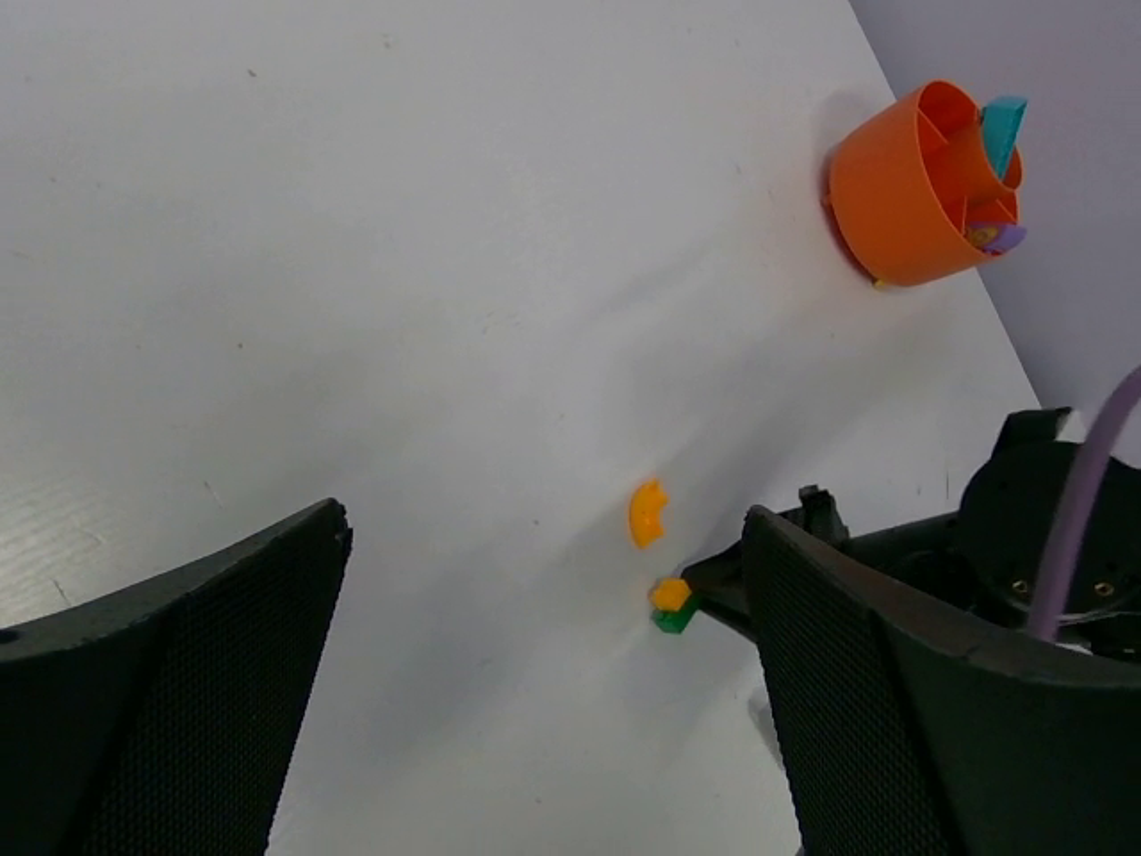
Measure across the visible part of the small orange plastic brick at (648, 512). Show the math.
Real size: about 3.6 cm
Edges: (648, 482), (648, 543)
Apparent size = 543 - 482 = 61 px
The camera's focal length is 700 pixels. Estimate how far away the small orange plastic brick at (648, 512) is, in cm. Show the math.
Distance from the camera = focal length * real size / apparent size = 700 * 3.6 / 61 = 41.3 cm
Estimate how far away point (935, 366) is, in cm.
64.1
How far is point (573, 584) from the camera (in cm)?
38.9
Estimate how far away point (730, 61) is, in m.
0.555
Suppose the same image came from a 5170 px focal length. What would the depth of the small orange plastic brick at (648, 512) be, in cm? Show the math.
Distance from the camera = focal length * real size / apparent size = 5170 * 3.6 / 61 = 305.1 cm
